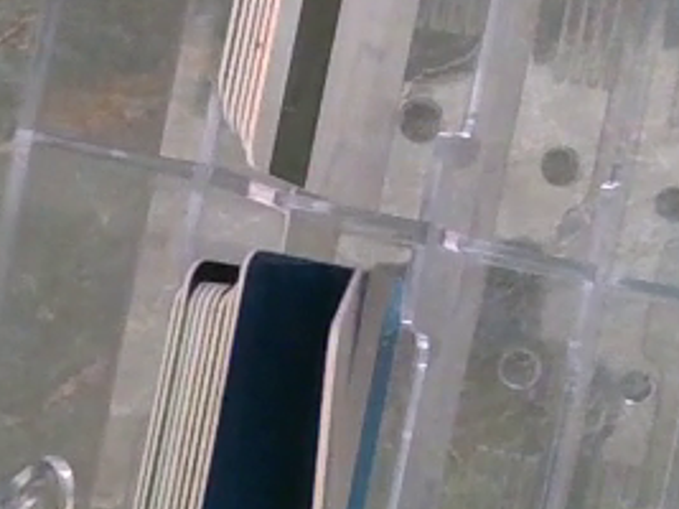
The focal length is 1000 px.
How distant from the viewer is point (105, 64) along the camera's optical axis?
0.707 feet

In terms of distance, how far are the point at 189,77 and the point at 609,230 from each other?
0.304 ft

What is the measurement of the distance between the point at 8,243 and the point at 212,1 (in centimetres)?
6.8

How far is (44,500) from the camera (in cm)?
21.3

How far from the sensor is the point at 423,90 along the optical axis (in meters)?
0.207

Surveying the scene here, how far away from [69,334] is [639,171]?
0.123 m

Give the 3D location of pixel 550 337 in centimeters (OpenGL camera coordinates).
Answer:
(4.2, -1.7, -20.2)

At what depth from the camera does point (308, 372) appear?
118 mm

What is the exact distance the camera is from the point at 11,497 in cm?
21.4

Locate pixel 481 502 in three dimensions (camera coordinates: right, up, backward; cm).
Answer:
(2.9, -5.0, -20.3)

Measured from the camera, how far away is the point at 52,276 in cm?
21.5

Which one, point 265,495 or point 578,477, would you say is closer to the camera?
point 265,495

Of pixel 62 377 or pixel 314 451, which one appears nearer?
pixel 314 451

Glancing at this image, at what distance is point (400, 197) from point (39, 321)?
8.2 cm

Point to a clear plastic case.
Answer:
(576, 54)

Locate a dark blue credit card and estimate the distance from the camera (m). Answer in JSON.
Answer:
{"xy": [270, 436], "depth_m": 0.115}

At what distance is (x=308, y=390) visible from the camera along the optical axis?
0.384ft

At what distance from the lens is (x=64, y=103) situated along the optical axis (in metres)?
0.216
